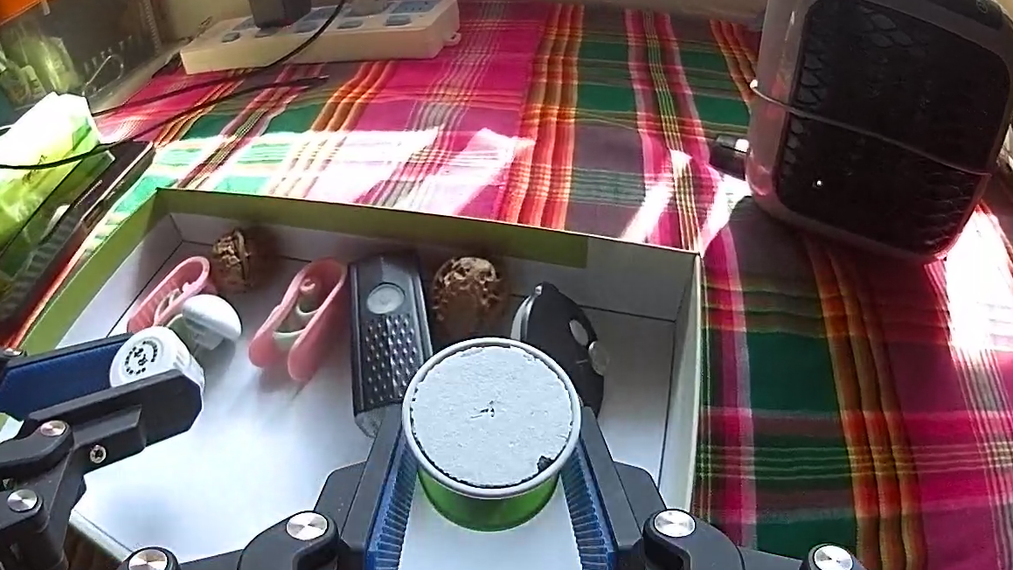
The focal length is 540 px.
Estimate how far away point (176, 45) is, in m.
0.51
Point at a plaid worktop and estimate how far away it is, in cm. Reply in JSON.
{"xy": [879, 401], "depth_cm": 15.8}
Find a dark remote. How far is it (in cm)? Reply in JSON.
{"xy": [387, 336], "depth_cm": 16.8}
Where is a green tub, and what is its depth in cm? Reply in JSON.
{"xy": [490, 445], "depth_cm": 9.5}
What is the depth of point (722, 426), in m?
0.16
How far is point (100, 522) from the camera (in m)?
0.15
